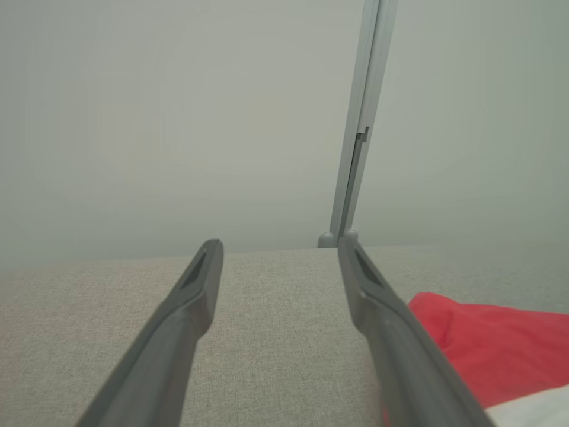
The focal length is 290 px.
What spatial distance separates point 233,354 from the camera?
0.799ft

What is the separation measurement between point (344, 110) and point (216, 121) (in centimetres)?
26.8

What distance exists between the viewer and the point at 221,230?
0.688m

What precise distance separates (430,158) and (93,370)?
766 millimetres

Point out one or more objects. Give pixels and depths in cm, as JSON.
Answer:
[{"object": "garment", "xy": [530, 355], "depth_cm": 18.8}]

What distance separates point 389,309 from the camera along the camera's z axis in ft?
0.238

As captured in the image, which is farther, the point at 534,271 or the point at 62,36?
the point at 62,36

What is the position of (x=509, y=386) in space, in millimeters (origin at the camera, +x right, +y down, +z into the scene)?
(141, 108, 171)

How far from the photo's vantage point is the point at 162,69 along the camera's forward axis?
0.532m

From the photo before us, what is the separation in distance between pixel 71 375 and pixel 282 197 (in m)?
0.522

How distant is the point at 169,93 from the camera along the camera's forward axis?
1.806 ft

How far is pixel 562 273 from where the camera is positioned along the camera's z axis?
40.8 cm

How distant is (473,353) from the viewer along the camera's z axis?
7.55 inches

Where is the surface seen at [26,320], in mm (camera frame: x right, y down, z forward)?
(-248, 103, 271)

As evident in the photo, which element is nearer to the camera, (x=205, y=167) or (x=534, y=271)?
(x=534, y=271)

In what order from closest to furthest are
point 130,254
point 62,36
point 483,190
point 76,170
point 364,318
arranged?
point 364,318 < point 62,36 < point 76,170 < point 130,254 < point 483,190

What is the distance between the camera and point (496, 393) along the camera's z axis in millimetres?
168

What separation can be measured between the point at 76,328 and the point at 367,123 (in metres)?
0.633
